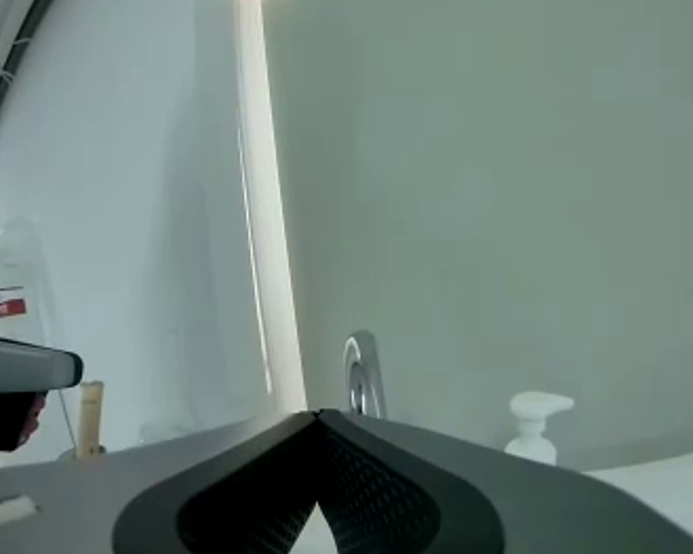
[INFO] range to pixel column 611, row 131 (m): 0.353
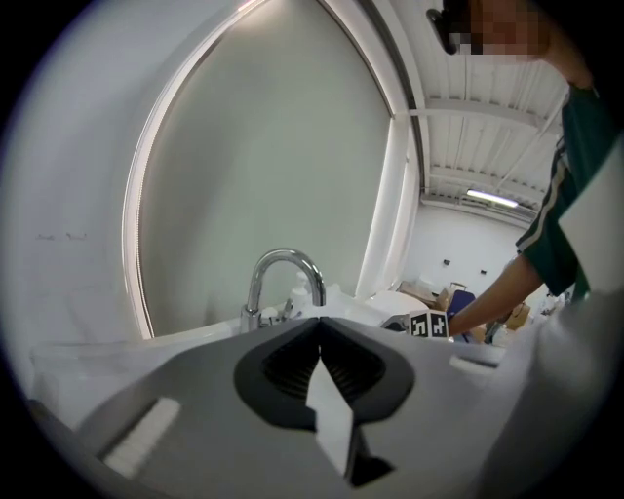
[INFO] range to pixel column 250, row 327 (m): 0.278
